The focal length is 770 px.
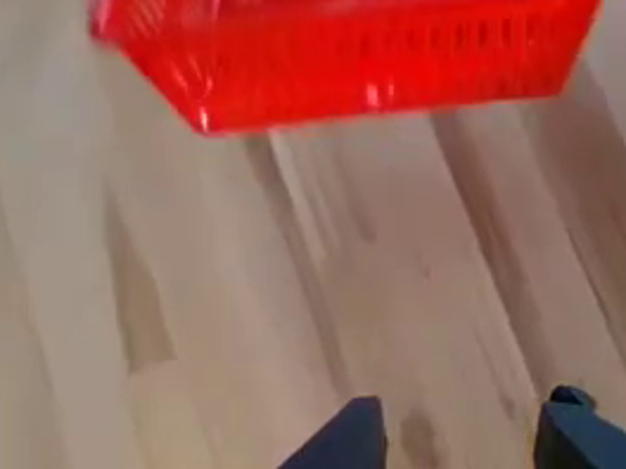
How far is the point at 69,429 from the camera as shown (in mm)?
455

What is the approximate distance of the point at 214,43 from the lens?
0.233 m

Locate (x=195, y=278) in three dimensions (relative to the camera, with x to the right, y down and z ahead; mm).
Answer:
(-66, 26, 446)

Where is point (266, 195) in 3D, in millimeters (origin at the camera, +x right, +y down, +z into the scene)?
(-25, -21, 442)

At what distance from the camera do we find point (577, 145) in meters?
0.389

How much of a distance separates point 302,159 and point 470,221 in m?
0.103

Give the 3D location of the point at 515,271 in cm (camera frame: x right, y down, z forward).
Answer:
(10.5, 1.9, 38.6)

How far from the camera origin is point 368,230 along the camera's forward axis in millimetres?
417

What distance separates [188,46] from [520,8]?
9.7 centimetres

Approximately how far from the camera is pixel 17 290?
0.485 m

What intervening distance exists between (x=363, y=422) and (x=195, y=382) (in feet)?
1.164

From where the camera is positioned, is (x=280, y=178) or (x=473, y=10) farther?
(x=280, y=178)

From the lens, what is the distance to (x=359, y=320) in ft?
1.344

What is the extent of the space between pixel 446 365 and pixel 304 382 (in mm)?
78

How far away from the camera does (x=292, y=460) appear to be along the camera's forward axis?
81 millimetres

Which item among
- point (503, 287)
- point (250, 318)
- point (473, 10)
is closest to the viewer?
point (473, 10)

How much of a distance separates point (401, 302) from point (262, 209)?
0.098 m

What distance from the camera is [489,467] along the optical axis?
1.219ft

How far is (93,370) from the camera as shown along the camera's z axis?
45.7cm

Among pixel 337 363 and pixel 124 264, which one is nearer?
pixel 337 363

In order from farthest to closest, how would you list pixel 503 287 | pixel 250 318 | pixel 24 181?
pixel 24 181
pixel 250 318
pixel 503 287

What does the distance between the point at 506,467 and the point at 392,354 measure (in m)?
0.082

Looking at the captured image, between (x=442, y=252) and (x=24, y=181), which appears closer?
(x=442, y=252)
